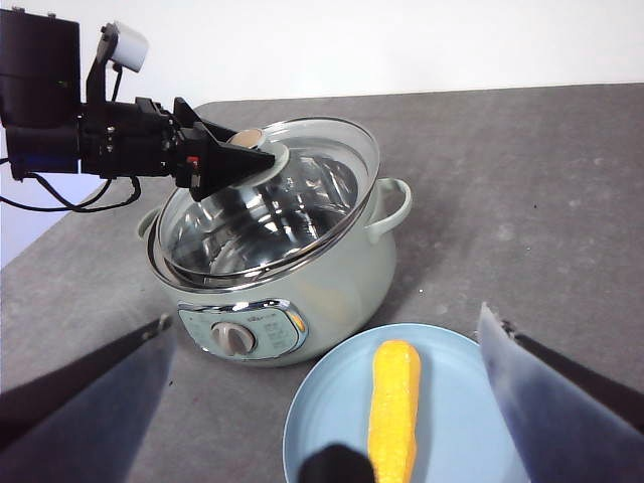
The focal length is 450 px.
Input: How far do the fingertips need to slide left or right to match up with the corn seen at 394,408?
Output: Just about 5.2 cm to the right.
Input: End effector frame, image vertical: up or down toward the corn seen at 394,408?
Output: It has to go down to point at the corn seen at 394,408.
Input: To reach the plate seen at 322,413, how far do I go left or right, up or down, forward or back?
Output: Approximately 0.6 cm to the left, 22.1 cm down and 21.0 cm forward.
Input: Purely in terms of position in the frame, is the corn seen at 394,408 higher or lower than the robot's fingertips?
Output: The corn seen at 394,408 is lower in the frame.
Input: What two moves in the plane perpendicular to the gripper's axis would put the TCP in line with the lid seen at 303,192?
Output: To line the gripper up with the lid seen at 303,192 in its own frame, it should move 3.2 cm to the left and 7.5 cm down.
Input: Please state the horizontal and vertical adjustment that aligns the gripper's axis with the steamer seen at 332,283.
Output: To line the gripper up with the steamer seen at 332,283 in its own frame, it should move 0.3 cm to the right and 10.7 cm down.
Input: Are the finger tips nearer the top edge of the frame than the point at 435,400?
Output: Yes.
